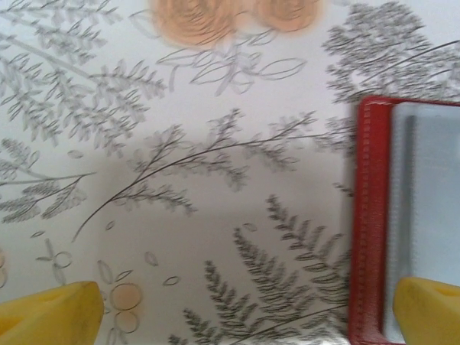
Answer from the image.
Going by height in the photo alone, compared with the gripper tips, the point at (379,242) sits higher.
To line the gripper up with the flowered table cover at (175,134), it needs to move 3.1 centimetres to the left.
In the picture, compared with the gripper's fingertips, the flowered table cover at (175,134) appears higher.
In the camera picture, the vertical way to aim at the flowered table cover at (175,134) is up.
